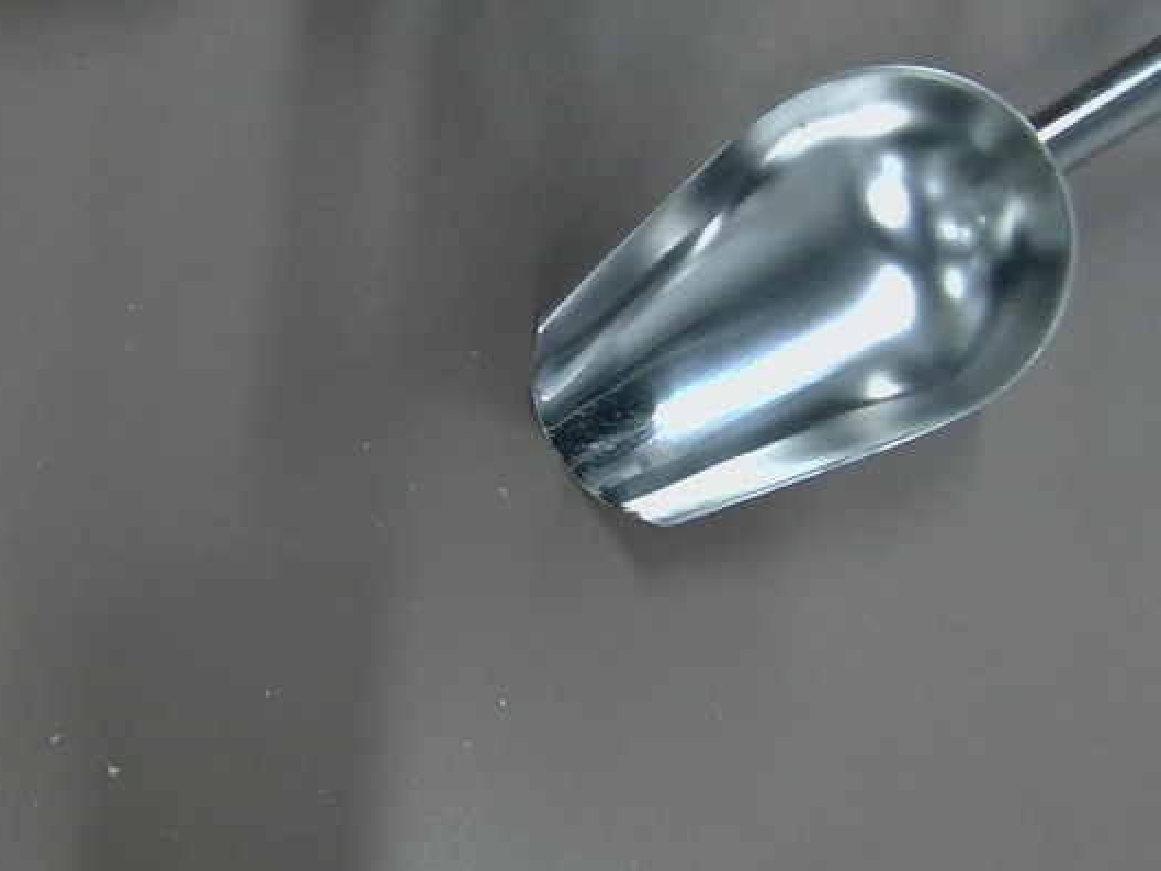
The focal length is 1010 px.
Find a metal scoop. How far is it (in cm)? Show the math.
Pixel: (850, 279)
Opposite edges: (535, 402), (1062, 177)
Apparent size = √((1062 − 535)² + (402 − 177)²) = 573 px
Real size ≈ 15.5 cm
Distance from the camera = focal length × real size ÷ apparent size = 1010 × 15.5 ÷ 573 = 27.3 cm
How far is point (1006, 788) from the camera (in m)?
0.303
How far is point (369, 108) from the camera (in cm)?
31.1
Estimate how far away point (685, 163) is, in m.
0.310
